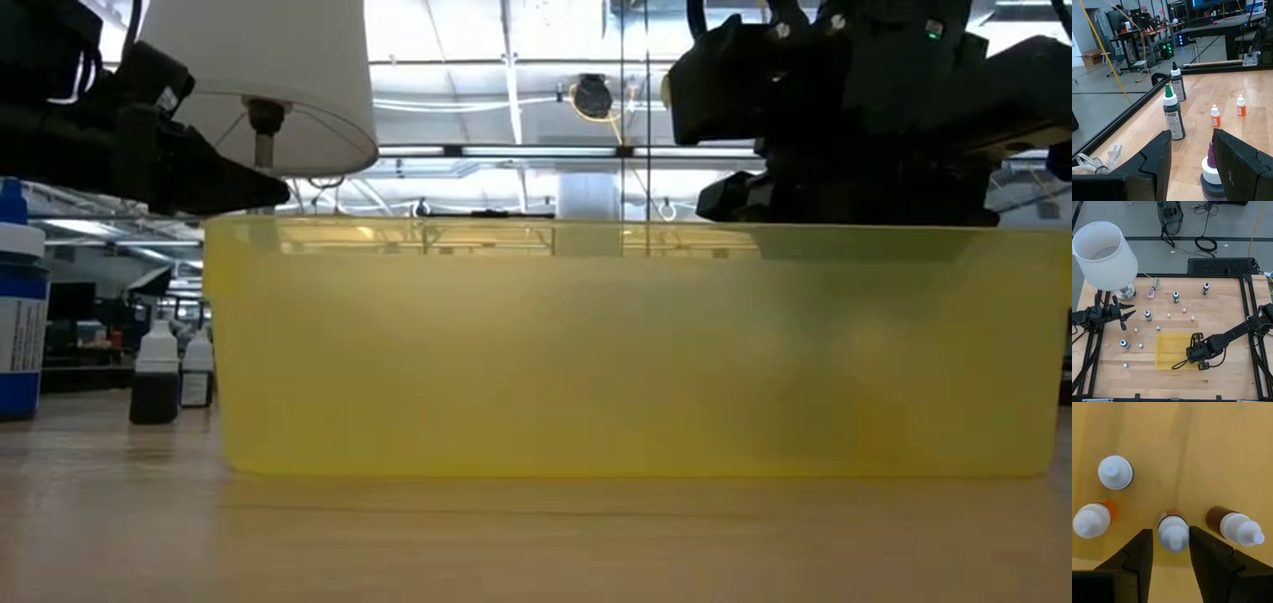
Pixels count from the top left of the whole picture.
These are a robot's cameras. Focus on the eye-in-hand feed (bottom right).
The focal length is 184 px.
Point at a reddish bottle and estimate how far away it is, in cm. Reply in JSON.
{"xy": [1172, 532], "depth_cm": 9.6}
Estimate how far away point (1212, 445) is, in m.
0.13
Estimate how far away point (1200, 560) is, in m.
0.09
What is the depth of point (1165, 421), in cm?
12.4
